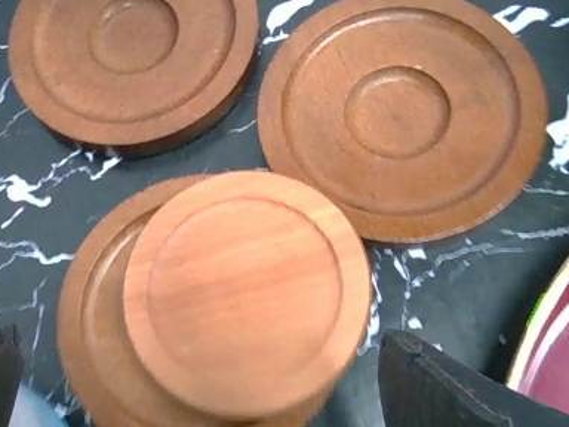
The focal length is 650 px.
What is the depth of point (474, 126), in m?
0.244
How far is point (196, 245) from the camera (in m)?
0.240
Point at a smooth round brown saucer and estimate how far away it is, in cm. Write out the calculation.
Position in the image: (403, 113)
Opposite edges: (297, 29), (517, 192)
Size in the image = √((517 - 297)² + (192 - 29)²) = 274 px
Real size ≈ 10.8 cm
Distance from the camera = focal length × real size / size in the image = 650 × 10.8 / 274 = 25.6 cm
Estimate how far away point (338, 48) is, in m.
0.260
